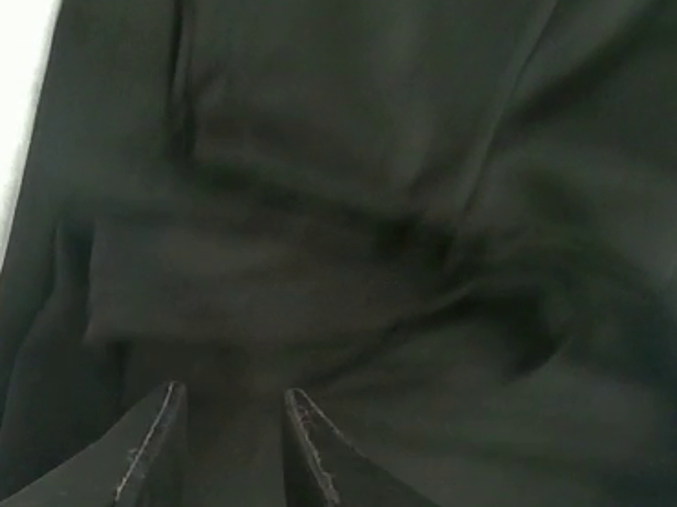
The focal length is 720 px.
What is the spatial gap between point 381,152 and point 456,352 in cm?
5.8

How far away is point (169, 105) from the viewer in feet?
0.578

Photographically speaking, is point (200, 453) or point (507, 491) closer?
point (200, 453)

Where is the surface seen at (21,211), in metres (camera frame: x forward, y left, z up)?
(0.163, 0.075, 0.010)

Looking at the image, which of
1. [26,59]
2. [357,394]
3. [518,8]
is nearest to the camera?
[26,59]

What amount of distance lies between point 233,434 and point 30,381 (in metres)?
0.053

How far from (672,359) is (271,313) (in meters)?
0.124

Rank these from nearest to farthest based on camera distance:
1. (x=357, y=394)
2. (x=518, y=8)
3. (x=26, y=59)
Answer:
(x=26, y=59)
(x=357, y=394)
(x=518, y=8)

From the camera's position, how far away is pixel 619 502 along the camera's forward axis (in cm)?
22.4

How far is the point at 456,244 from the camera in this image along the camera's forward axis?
0.203 m

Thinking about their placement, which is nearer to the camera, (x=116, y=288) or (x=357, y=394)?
(x=116, y=288)

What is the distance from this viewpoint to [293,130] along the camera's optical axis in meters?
0.188

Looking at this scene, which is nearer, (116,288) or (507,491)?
(116,288)

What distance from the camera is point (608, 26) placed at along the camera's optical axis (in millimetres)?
233

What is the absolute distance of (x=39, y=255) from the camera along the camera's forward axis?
165 millimetres

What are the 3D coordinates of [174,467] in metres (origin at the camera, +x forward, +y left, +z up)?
(0.127, 0.030, -0.039)

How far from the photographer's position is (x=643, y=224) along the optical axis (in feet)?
0.756

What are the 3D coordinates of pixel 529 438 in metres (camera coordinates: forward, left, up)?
(0.208, -0.053, -0.052)

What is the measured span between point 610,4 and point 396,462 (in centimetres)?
15.0

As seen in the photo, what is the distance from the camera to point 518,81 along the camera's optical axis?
219 millimetres

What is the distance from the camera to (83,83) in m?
0.168
